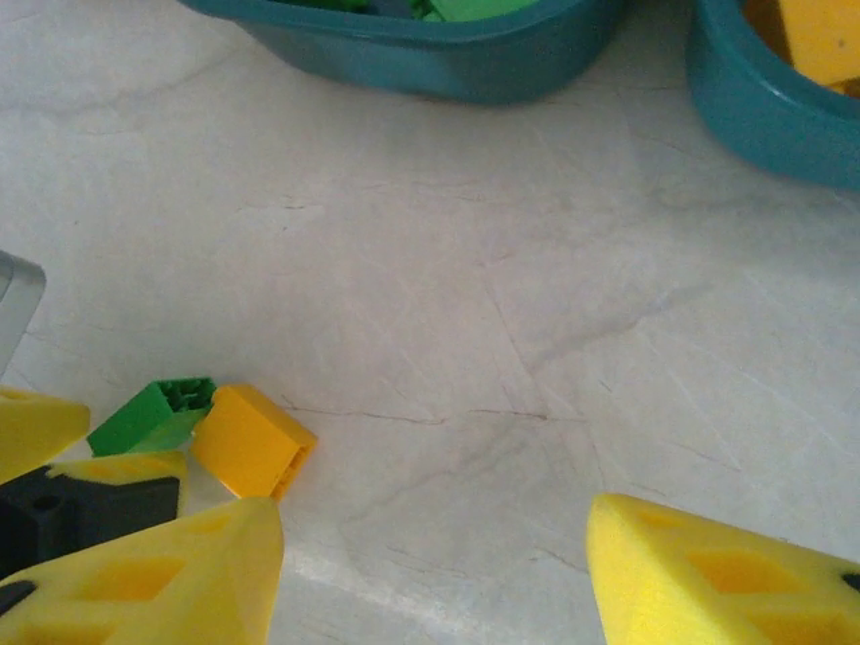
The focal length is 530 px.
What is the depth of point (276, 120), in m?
0.22
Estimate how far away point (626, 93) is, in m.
0.18
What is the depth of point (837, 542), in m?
0.16
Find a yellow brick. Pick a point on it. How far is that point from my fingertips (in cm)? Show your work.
Where the fingertips would meet: pixel (432, 523), depth ~ 9.3 cm
Yellow brick: pixel (249, 442), depth ~ 19.8 cm
Ahead = object depth - fingertip depth = 19.8 - 9.3 = 10.5 cm
Right of the fingertips ~ -6.7 cm
Down from the fingertips ~ 0.9 cm
Distance = sqrt(ahead**2 + right**2 + down**2) = sqrt(10.5**2 + (-6.7)**2 + 0.9**2) = 12.5 cm
